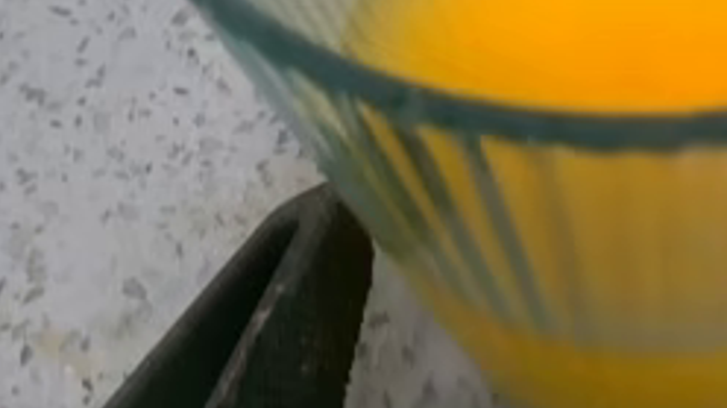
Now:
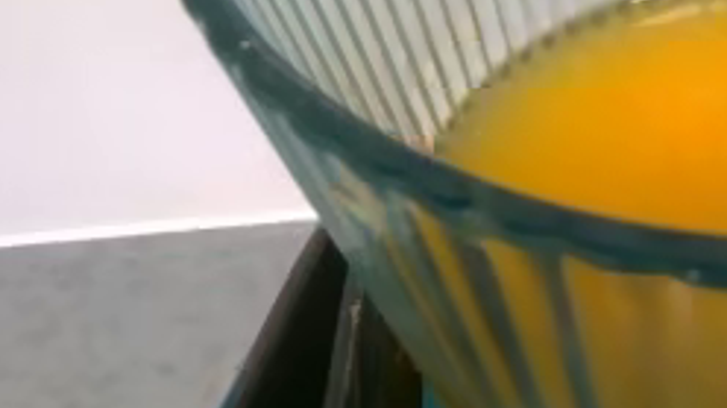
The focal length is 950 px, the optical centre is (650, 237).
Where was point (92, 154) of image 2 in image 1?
out of view
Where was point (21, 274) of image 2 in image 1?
out of view
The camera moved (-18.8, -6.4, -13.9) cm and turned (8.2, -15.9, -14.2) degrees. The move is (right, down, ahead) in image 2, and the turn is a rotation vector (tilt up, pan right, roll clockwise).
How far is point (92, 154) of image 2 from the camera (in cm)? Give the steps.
Same point in image 1: out of view, so can't triangulate
Estimated depth ≈ 41.5 cm
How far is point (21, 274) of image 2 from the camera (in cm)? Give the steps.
Same point in image 1: out of view, so can't triangulate
Estimated depth ≈ 44.4 cm
